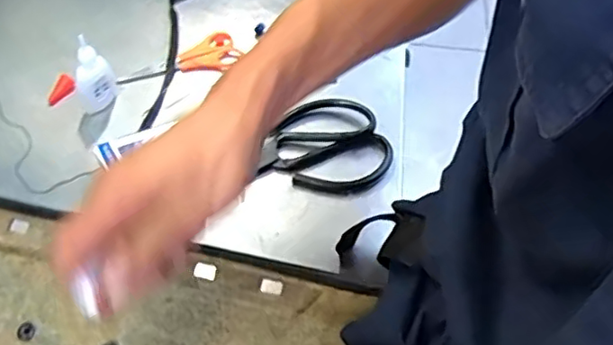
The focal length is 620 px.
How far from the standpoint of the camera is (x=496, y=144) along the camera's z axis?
11.65 inches

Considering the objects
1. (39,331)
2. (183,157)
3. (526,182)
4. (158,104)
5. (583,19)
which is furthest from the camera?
(158,104)

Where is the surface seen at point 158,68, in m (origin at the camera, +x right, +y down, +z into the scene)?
(-0.152, -0.106, 0.619)

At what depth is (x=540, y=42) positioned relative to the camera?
233mm

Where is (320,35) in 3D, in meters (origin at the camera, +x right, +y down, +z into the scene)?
(0.007, -0.080, 0.360)

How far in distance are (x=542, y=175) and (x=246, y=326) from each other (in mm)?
239

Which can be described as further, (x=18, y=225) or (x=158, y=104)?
(x=158, y=104)

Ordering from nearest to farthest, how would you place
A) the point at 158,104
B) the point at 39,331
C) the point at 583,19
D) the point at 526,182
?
the point at 583,19, the point at 526,182, the point at 39,331, the point at 158,104

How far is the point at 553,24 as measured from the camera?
22.8 centimetres

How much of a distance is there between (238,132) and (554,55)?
165mm

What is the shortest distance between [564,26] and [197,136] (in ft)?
0.600

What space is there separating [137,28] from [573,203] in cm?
54.3

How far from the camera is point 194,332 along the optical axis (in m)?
0.423

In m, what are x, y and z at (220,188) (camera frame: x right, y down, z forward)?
(-0.047, 0.008, 0.327)

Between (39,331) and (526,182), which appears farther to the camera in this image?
(39,331)

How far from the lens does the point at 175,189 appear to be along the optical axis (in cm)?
31.6

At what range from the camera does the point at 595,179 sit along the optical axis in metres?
0.236

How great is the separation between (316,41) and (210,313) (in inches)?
7.87

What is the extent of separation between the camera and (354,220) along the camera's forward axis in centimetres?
55.6

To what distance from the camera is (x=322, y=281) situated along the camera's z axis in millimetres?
430

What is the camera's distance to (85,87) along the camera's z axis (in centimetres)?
55.2

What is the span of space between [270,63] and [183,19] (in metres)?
0.346

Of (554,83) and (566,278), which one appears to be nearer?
(554,83)
